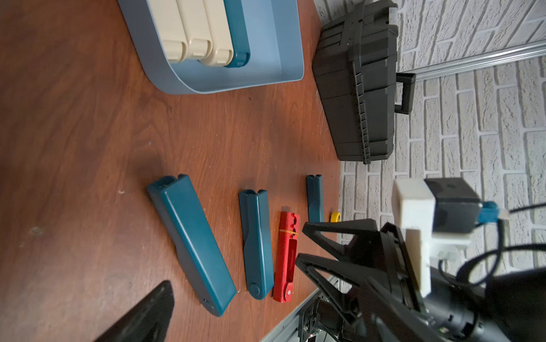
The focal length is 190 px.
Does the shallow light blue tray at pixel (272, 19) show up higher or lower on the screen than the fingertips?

Higher

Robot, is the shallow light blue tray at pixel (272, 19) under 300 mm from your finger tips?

No

